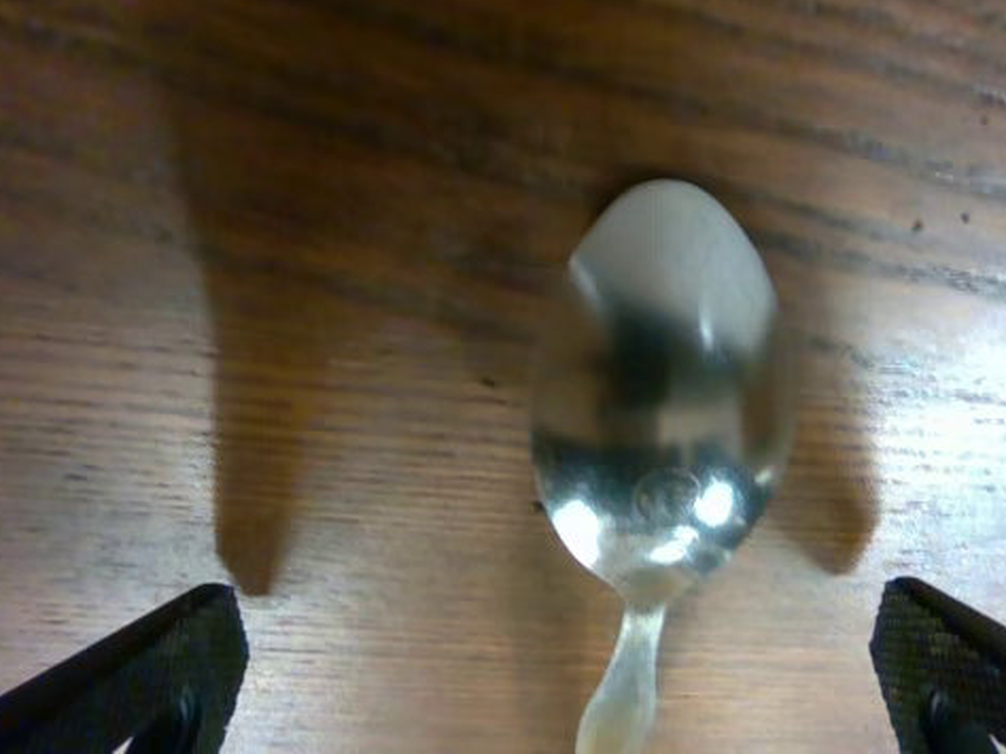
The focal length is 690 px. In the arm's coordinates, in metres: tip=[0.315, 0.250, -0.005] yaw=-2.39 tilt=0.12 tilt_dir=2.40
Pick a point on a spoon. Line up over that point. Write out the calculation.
Spoon: pixel (658, 402)
Going straight down, the gripper lands at: (558, 585)
Offset right in the image ≈ 0.010 m
Offset up in the image ≈ 0.041 m
Image right, in the arm's axes = (cos(yaw), sin(yaw)) = (cos(-2.39), sin(-2.39)) = (-0.731, -0.683)
Image up, in the arm's axes = (-sin(yaw), cos(yaw)) = (0.683, -0.731)
Move = offset right × image right + offset up × image up = 0.010 × (-0.731, -0.683) + 0.041 × (0.683, -0.731) = (0.021, -0.037) m
New position = tip + move = (0.315, 0.250) + (0.021, -0.037) = (0.336, 0.213) m
Distance to move = √(0.021² + (-0.037)²) = 0.043 m
Lined up already (within 0.02 m)? 0.043 ≥ 0.02, so no
